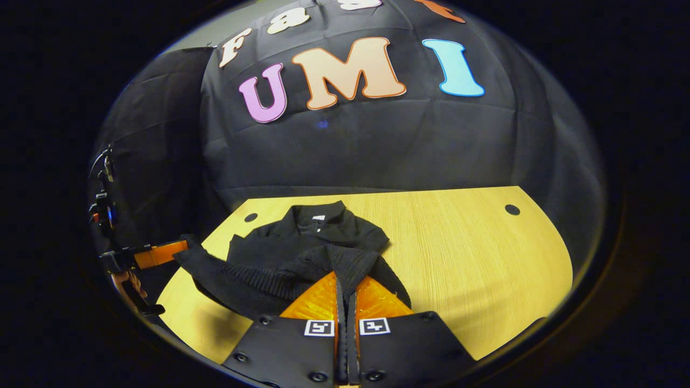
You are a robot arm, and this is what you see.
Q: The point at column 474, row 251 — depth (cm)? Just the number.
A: 26.9
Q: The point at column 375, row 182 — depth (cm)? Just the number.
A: 65.6
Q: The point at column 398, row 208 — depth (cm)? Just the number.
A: 45.1
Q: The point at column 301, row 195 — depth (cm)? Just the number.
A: 78.2
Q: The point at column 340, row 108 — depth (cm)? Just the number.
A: 53.5
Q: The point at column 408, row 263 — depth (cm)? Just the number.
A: 29.7
